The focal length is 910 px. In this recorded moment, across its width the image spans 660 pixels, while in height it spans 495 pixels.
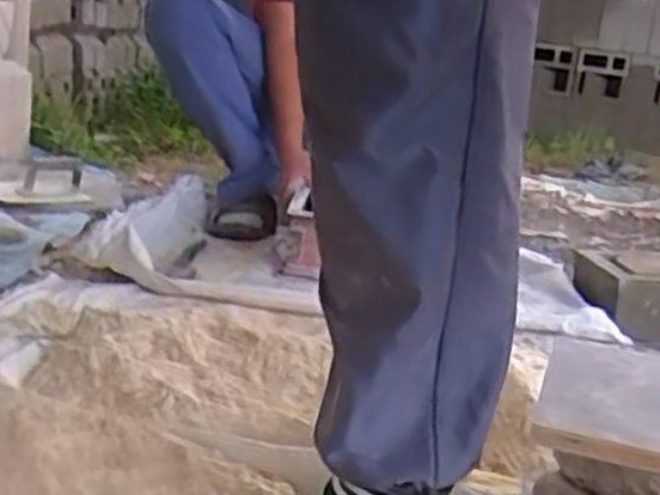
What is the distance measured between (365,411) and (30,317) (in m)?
0.712

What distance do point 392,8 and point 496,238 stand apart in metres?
0.168

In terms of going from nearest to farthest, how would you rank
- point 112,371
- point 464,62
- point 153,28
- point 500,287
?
point 464,62 < point 500,287 < point 112,371 < point 153,28

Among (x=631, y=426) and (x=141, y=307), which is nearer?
(x=631, y=426)

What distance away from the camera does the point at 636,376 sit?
2.551 feet

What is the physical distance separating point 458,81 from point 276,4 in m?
1.304

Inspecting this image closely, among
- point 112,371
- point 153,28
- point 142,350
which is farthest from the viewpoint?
point 153,28

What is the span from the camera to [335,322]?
0.592m

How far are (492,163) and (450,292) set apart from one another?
8.6 centimetres

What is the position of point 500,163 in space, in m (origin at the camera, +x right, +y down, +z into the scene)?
(0.108, -0.053, 0.573)

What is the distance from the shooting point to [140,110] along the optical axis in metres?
2.748

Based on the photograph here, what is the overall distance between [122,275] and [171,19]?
50.6 cm

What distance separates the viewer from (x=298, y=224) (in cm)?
145.6

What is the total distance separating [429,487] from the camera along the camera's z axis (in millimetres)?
606

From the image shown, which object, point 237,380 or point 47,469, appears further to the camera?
point 237,380

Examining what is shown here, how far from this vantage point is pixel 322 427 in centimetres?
61.1

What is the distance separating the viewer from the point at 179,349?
1114 millimetres

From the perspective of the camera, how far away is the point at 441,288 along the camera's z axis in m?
0.575

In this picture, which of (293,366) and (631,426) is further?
(293,366)

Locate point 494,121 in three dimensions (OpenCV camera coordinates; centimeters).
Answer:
(10.1, -7.8, 55.9)

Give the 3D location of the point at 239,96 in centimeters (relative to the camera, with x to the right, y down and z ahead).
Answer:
(-16.6, -27.8, 167.4)

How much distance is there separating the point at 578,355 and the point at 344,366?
0.973ft

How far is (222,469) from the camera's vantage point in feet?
2.705
